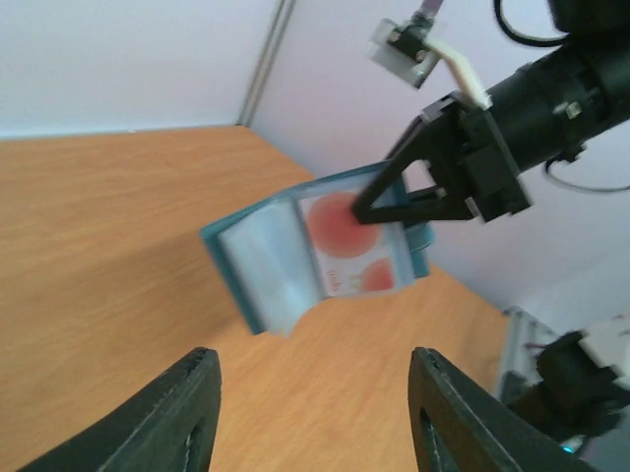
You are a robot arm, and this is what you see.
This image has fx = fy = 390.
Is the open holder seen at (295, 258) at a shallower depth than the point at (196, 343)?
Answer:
yep
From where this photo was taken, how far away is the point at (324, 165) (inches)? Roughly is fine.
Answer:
34 in
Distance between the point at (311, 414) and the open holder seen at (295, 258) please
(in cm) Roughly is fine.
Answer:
19 cm
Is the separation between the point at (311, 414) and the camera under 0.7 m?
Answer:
yep
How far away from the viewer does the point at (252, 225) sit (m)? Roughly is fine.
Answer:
0.27 m
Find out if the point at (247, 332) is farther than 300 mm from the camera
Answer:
yep
